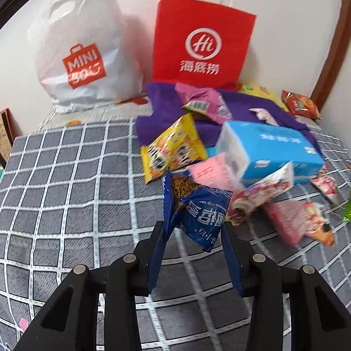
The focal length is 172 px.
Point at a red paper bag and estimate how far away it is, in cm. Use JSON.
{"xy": [199, 44], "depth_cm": 30.6}
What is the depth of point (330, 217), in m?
0.20
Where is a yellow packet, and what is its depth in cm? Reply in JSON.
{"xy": [174, 147], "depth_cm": 19.8}
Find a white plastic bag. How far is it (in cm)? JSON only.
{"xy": [82, 61], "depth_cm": 23.2}
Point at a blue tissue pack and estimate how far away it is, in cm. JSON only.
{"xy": [269, 150], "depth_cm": 19.5}
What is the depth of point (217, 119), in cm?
29.8
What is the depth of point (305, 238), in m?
0.17
